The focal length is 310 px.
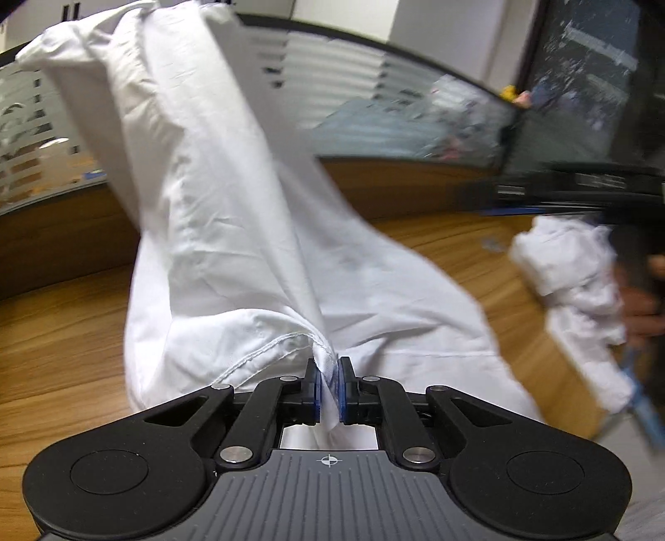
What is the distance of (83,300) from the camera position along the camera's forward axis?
338 millimetres

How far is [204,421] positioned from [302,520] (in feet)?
0.14

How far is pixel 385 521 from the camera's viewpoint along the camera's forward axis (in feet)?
0.15

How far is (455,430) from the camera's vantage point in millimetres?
74

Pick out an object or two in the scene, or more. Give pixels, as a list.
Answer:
- wooden desk (457, 246)
- white garment (258, 266)

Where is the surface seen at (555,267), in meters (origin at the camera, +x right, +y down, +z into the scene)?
(0.447, -0.042, 0.511)

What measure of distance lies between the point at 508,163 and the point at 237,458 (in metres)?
1.03

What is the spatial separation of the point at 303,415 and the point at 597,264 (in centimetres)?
67.4

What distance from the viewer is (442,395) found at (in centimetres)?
9.9

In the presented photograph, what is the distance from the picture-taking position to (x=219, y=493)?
0.05m

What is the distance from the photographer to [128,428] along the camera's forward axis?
0.215ft

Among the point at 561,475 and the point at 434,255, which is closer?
the point at 561,475

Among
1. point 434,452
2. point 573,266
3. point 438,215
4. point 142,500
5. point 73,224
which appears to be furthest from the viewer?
point 438,215

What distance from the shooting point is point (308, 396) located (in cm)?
10.8

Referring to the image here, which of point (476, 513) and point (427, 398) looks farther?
point (427, 398)

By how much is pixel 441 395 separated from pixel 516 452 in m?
0.04

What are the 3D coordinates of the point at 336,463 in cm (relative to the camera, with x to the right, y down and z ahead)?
(0.0, 4.0, 6.2)

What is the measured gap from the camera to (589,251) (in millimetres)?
485
